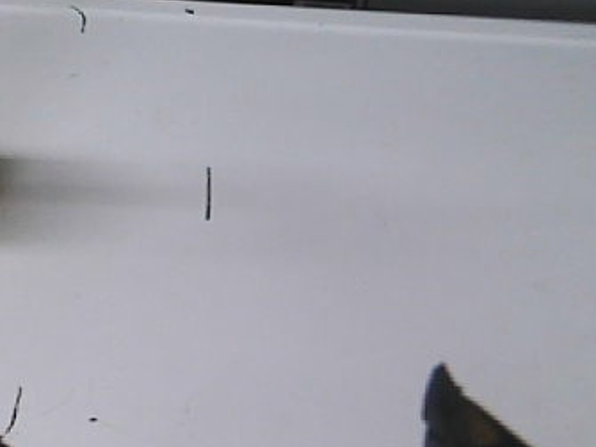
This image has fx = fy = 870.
the depth at the surface at [333, 130] (m)?
Answer:
0.514 m
how far apart the surface at [456, 251] and the surface at [333, 130]
(in m)
Answer:
0.102 m
camera to the surface at [456, 251] distance pls
(in m)
Answer:
0.469 m
Please tell me whether the surface at [66, 143] or the surface at [274, 45] is farther from the camera.
Answer:
the surface at [274, 45]
